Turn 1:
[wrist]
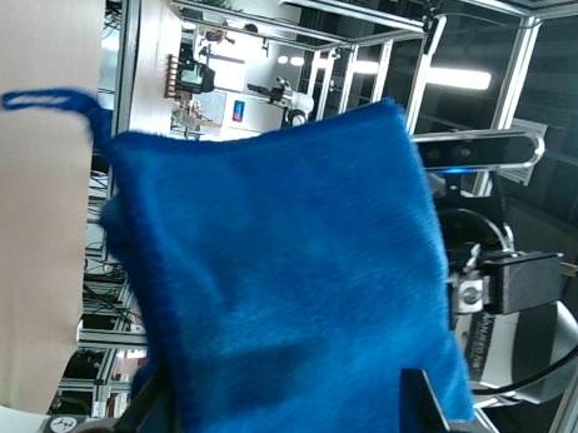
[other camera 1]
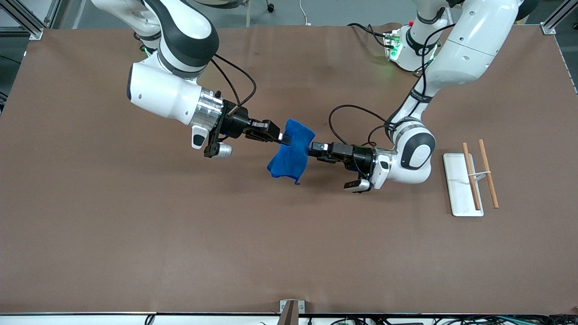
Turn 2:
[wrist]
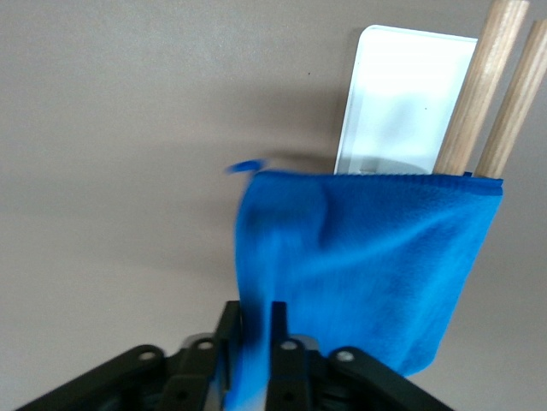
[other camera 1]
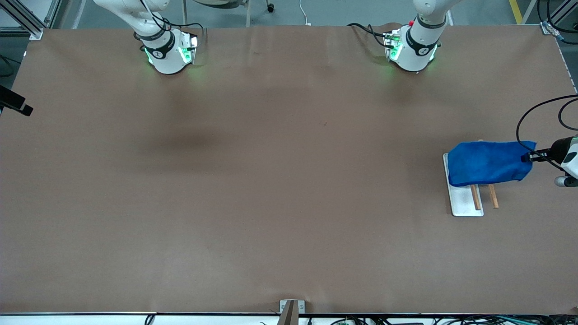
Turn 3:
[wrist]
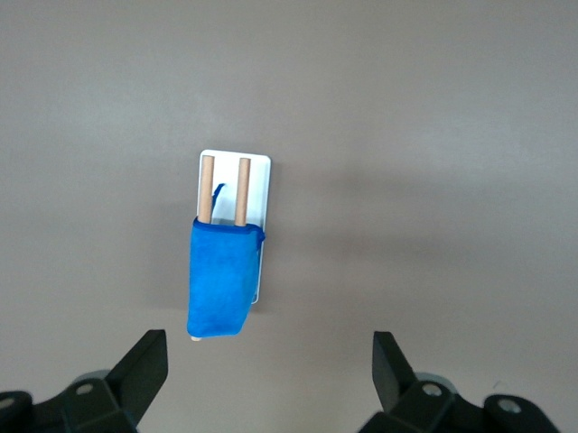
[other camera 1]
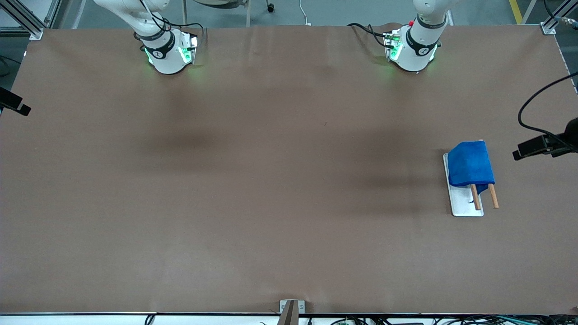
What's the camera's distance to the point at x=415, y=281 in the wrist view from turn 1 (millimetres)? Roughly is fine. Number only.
177
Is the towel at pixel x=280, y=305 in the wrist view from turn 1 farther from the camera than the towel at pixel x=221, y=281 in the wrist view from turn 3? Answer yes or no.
No.
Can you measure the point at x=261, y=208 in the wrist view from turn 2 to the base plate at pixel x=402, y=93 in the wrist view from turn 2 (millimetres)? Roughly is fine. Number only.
197
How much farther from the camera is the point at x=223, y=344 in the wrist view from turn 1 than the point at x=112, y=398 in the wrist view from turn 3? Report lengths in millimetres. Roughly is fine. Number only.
44
